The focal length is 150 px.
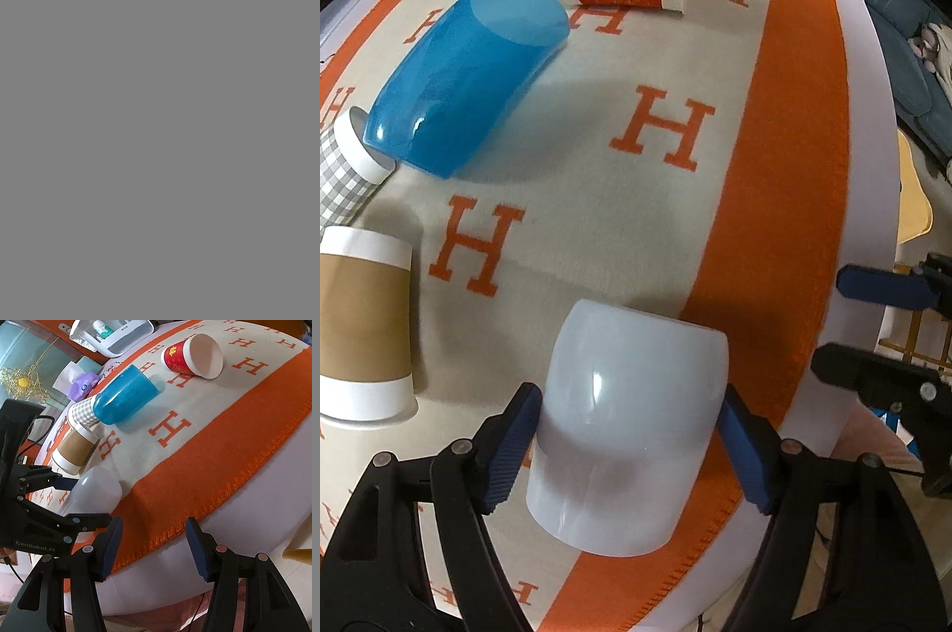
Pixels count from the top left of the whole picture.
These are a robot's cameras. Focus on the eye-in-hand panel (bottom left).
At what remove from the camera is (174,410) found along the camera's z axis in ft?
0.616

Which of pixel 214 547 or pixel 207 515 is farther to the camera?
pixel 207 515

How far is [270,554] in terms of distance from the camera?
0.085 meters

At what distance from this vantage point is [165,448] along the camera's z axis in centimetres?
17.4

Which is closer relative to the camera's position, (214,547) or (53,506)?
(214,547)

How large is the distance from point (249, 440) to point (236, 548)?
0.103 m

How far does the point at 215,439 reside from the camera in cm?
14.3

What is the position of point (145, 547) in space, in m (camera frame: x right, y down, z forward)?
(-0.012, 0.078, 0.146)

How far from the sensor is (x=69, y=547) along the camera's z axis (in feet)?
0.285

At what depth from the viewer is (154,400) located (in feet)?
0.717

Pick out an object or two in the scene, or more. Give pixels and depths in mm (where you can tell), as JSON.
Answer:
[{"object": "red cup", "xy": [192, 356]}, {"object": "tissue pack", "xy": [82, 384], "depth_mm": 427}]

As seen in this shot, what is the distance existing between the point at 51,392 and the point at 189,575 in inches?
37.49

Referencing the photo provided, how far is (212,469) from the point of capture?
0.136 metres

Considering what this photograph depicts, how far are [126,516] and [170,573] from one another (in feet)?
0.284

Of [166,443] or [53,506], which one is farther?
[53,506]

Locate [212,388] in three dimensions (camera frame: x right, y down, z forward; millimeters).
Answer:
(78, -122, 165)

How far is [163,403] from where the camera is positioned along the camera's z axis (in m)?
0.205
